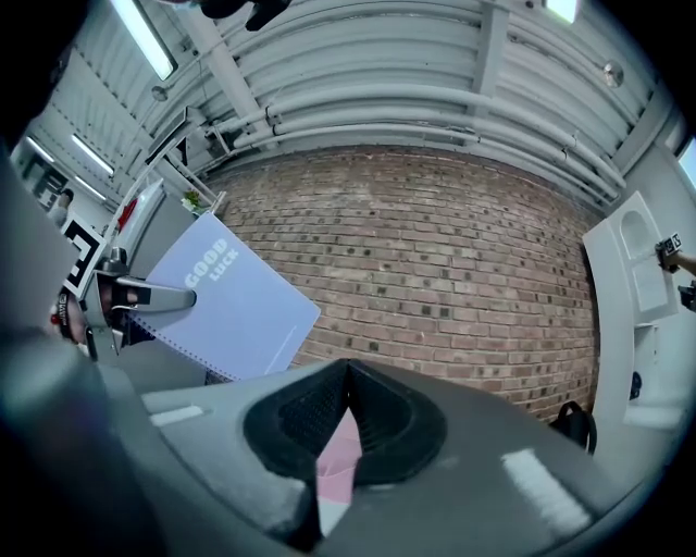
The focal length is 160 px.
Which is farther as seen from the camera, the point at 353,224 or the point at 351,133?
the point at 351,133

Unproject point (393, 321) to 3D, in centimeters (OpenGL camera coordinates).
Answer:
(18.5, -18.2, -65.5)

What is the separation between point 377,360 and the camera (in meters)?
0.615

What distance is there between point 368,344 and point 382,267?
343mm

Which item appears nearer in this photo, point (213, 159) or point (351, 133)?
point (351, 133)

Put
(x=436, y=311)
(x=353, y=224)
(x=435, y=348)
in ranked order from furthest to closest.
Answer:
(x=353, y=224), (x=436, y=311), (x=435, y=348)

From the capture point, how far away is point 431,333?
2.012ft

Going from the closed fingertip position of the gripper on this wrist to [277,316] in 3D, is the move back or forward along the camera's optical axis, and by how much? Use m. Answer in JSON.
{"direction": "forward", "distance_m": 0.132}

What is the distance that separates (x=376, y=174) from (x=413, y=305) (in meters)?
0.832

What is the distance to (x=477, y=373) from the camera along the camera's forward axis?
1.711ft

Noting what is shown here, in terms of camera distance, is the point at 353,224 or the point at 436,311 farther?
the point at 353,224

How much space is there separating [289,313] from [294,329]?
2.6 cm

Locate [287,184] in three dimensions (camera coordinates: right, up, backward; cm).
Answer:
(-43.8, 67.3, -105.5)

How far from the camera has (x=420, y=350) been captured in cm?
59.9

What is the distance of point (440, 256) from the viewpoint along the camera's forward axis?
0.710 metres

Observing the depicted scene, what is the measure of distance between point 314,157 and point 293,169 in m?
0.199

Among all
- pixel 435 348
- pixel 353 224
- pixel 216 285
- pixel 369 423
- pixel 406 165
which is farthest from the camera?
pixel 406 165

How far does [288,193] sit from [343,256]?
652mm

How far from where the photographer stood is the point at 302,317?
10.38 inches

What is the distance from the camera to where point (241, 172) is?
50.54 inches

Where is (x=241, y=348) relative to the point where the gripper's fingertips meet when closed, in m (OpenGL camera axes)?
(-0.148, -0.051, -0.098)

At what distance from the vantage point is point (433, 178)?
0.871 m

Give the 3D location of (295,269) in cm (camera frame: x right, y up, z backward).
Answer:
(-27.0, 4.2, -81.0)

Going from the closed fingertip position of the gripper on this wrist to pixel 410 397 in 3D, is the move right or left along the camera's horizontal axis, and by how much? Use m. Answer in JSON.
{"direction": "right", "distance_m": 0.034}

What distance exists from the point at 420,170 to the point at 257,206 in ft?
3.757

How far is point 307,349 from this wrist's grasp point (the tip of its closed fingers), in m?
0.646

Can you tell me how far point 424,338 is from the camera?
611mm
